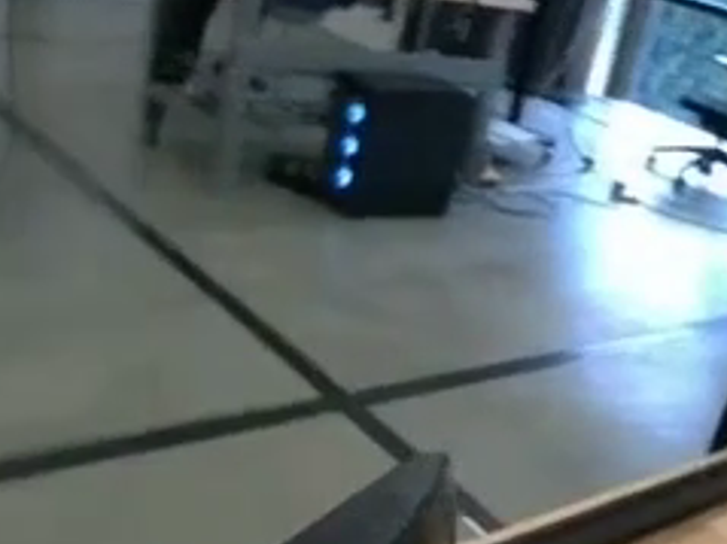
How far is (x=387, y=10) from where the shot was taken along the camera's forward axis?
376.7cm

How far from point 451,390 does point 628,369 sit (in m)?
0.611

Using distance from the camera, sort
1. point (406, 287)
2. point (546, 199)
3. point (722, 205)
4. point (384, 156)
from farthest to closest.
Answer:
point (722, 205) > point (546, 199) > point (384, 156) > point (406, 287)

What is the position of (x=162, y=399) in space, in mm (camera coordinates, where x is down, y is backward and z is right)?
(283, -2266, -426)

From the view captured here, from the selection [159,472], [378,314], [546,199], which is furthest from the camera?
[546,199]

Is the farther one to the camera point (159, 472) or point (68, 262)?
point (68, 262)

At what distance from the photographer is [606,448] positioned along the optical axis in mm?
2304

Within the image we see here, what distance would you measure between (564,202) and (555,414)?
200.3 cm

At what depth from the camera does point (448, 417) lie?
2336 mm

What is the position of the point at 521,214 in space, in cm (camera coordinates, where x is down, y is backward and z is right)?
(-23.5, -397.7, 65.1)

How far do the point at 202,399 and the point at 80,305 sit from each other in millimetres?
538

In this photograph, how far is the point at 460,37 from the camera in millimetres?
3763

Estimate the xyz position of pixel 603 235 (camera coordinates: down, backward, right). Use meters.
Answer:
(-0.149, -3.891, 0.973)

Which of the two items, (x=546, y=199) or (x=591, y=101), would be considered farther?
(x=591, y=101)

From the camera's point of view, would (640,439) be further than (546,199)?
No

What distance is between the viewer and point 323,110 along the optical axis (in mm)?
3796

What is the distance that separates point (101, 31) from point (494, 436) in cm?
406.9

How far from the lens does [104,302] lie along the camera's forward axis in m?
2.666

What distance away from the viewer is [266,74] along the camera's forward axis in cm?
369.1

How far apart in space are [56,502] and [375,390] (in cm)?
81.4

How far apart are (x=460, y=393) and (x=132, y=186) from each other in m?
1.566

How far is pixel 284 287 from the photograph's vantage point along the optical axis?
294.7cm

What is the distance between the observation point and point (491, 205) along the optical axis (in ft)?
13.253
